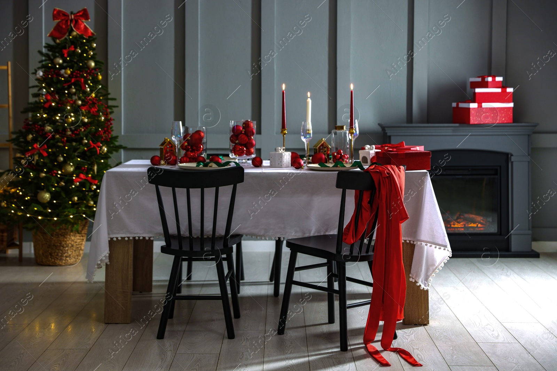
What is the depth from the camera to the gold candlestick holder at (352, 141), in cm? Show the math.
Edges: (352, 127), (350, 162)
Actual span across the view ≈ 18.9 cm
Apparent span = √((352 − 350)² + (162 − 127)²) = 35 px
Focal length ≈ 490 px
Distance from the camera = focal length × actual span ÷ apparent span = 490 × 18.9 ÷ 35 = 264.6 cm
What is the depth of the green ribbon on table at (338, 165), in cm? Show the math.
Edges: (317, 164), (364, 168)
Actual span across the view ≈ 23.9 cm
Apparent span = √((364 − 317)² + (168 − 164)²) = 47 px
Distance from the camera = focal length × actual span ÷ apparent span = 490 × 23.9 ÷ 47 = 249.2 cm
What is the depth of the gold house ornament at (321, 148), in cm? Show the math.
Edges: (322, 138), (327, 162)
Actual span across the view ≈ 13.4 cm
Apparent span = √((327 − 322)² + (162 − 138)²) = 25 px
Distance from the camera = focal length × actual span ÷ apparent span = 490 × 13.4 ÷ 25 = 262.6 cm
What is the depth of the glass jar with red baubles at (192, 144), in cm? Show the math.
Edges: (192, 127), (192, 162)
Actual span across the view ≈ 19.1 cm
Apparent span = 162 − 127 = 35 px
Distance from the camera = focal length × actual span ÷ apparent span = 490 × 19.1 ÷ 35 = 267.4 cm
